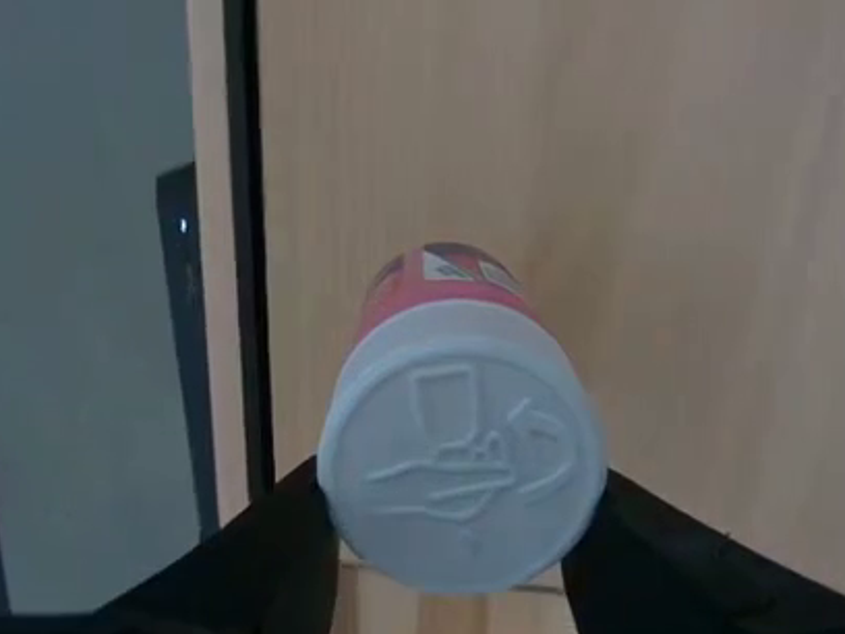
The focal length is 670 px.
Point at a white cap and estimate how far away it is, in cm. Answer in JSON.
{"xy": [462, 458], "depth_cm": 8.4}
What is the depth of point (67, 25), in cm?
108.6
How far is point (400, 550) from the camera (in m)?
0.088
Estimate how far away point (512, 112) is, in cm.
16.1
